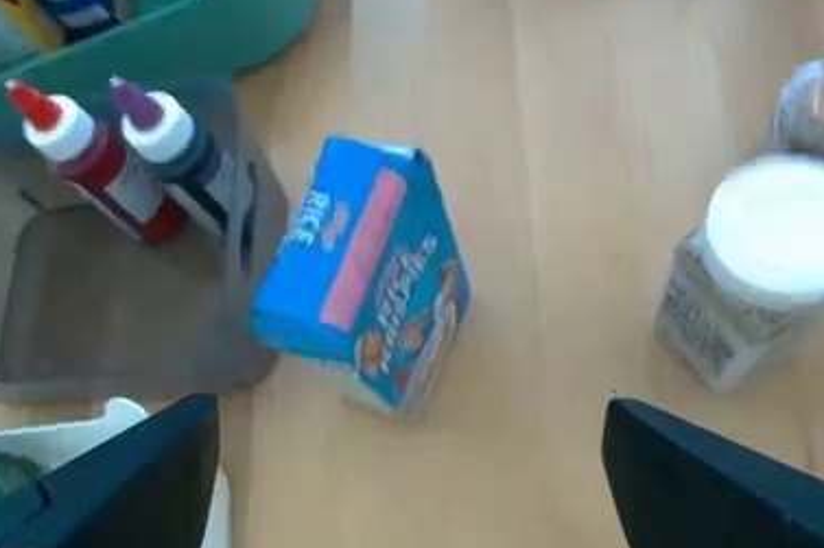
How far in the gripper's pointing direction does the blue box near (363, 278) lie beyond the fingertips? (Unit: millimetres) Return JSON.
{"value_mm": 116}
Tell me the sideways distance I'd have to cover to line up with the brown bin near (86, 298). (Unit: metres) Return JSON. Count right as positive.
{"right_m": -0.16}
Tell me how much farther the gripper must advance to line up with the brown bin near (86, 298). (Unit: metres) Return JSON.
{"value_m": 0.29}
